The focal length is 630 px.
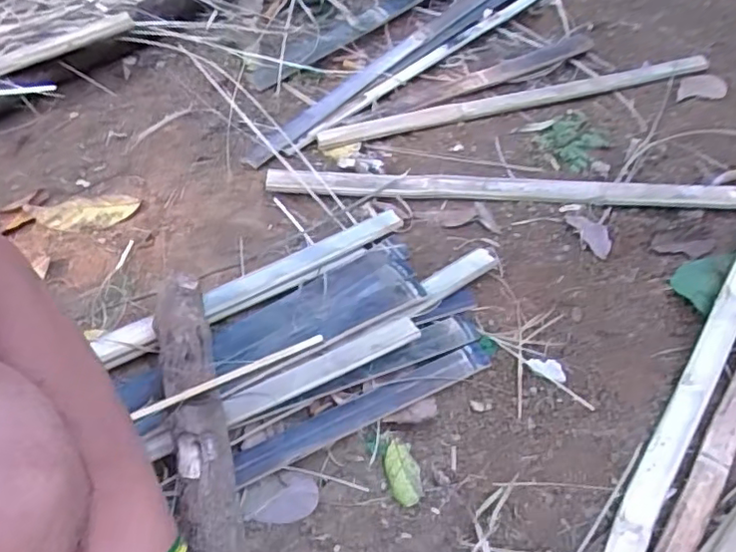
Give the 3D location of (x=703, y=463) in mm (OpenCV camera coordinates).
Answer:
(327, 183, 612)

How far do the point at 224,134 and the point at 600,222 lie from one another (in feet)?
1.65

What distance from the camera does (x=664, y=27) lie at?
1.04m

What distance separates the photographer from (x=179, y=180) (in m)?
0.79

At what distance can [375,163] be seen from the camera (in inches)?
31.93

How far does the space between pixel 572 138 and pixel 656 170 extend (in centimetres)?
12.0

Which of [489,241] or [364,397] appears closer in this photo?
[364,397]

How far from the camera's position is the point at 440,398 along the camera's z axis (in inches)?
25.25

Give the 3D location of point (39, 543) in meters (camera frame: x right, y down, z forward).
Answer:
(-0.107, 0.087, 0.204)

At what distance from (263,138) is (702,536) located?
25.78 inches

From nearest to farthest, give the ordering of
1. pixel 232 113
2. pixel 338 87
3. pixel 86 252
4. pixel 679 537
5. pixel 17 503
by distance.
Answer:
pixel 17 503, pixel 679 537, pixel 86 252, pixel 232 113, pixel 338 87

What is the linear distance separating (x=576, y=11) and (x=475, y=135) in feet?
1.20

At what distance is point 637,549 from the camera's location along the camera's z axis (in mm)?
558

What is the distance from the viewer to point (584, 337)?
690 mm

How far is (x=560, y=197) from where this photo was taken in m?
0.80

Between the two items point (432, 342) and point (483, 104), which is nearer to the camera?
point (432, 342)

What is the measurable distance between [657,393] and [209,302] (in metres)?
0.49

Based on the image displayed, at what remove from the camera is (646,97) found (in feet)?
3.11

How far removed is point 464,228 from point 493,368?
0.618 feet

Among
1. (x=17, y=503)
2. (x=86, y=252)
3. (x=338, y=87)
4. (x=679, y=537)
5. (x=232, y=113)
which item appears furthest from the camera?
(x=338, y=87)

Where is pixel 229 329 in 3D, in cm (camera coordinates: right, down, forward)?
(-14.6, 5.6, 66.2)

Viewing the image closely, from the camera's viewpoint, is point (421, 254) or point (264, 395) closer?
point (264, 395)

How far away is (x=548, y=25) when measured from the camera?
103.9 cm
